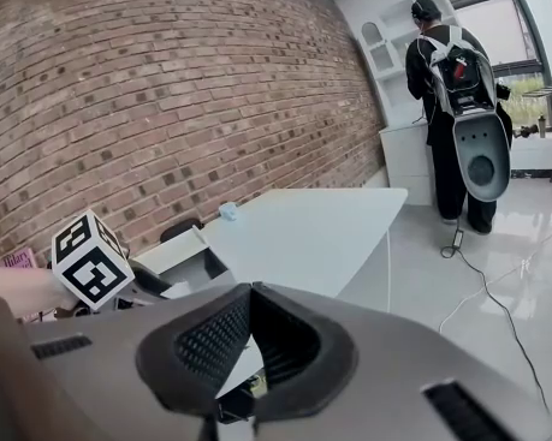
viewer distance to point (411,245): 1239 mm
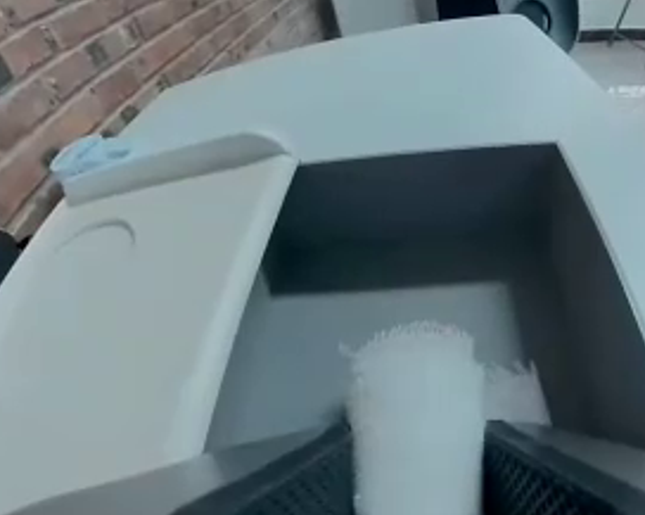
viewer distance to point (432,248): 162 mm
